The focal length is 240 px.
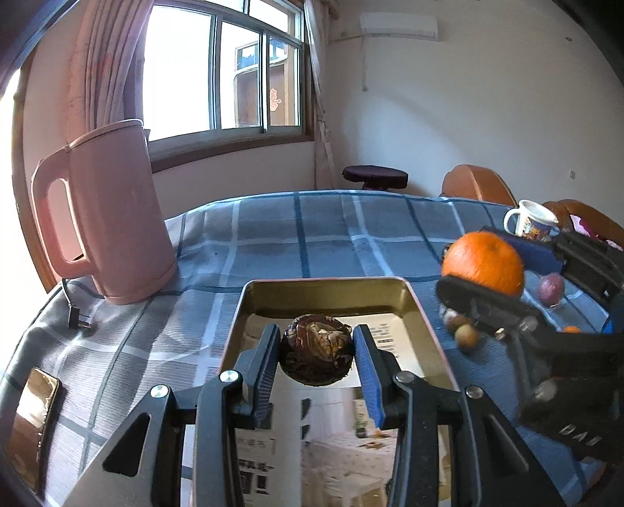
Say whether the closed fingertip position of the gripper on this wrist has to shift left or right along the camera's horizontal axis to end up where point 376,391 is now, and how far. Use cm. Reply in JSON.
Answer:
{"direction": "right", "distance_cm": 2.1}

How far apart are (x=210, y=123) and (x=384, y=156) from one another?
1.822 metres

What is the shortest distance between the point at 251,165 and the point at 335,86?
1.544 m

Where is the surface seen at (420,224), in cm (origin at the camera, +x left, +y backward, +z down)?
(-19.0, -39.4, -8.0)

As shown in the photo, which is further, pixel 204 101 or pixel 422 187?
pixel 422 187

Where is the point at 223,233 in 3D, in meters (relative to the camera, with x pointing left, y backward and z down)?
(0.144, -0.361, -0.058)

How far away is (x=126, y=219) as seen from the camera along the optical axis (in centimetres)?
22.1

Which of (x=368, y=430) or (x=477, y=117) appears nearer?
(x=368, y=430)

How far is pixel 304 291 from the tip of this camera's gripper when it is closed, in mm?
93

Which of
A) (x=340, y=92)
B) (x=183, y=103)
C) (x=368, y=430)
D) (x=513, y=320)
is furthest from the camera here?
(x=340, y=92)

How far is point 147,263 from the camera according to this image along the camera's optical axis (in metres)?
0.257

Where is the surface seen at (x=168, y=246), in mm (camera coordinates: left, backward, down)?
(210, -299, -33)

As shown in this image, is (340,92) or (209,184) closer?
(209,184)

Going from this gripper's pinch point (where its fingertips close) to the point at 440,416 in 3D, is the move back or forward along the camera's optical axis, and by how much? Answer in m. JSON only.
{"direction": "back", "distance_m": 0.069}

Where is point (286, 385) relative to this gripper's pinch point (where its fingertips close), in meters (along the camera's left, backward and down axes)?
(0.022, -0.040, 0.056)

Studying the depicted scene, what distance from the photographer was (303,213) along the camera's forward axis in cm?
38.6

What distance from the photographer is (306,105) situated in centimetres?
194.0

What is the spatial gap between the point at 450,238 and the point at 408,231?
0.090 m

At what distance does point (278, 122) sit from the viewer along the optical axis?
183.7 centimetres

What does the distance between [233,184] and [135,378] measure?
56.06 inches

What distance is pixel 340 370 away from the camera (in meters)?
0.107

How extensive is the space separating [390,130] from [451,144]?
662 mm

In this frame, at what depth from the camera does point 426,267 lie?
308 mm

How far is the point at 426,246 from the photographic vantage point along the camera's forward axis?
35.7 cm

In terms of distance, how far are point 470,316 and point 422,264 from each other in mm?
244

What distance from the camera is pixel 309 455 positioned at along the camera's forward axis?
122 millimetres

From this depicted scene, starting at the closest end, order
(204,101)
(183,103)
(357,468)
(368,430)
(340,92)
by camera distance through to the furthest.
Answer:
(357,468)
(368,430)
(183,103)
(204,101)
(340,92)
